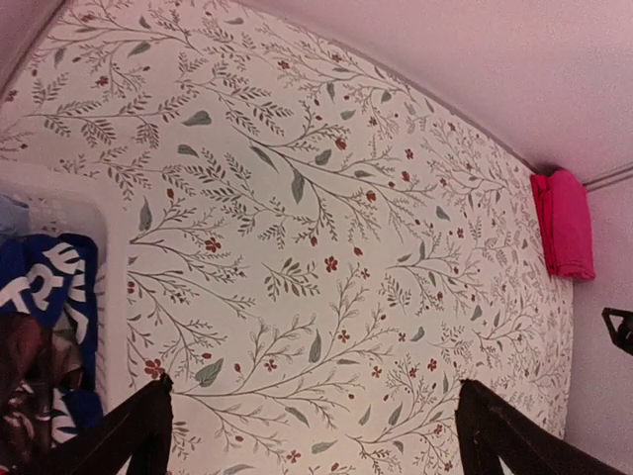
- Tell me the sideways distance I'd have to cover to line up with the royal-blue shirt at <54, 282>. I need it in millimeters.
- The left-right offset of the royal-blue shirt at <54, 282> with respect to the end effector is 159 mm left.
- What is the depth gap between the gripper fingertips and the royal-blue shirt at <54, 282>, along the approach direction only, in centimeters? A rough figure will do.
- Along where the gripper points, the separation between its tips and the royal-blue shirt at <54, 282> is 7 cm.
